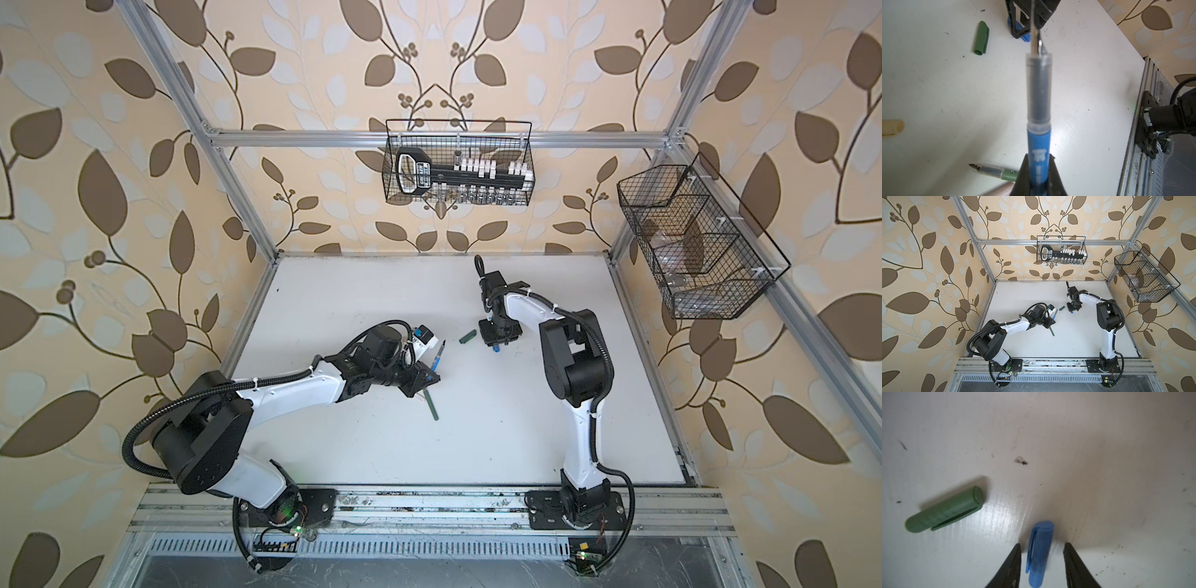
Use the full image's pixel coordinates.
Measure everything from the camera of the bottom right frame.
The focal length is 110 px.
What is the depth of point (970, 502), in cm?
7.4
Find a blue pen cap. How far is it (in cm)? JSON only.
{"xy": [1040, 553], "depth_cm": 8.7}
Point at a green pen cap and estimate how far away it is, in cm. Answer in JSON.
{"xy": [944, 510], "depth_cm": 7.6}
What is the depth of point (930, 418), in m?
0.068
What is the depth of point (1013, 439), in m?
0.073
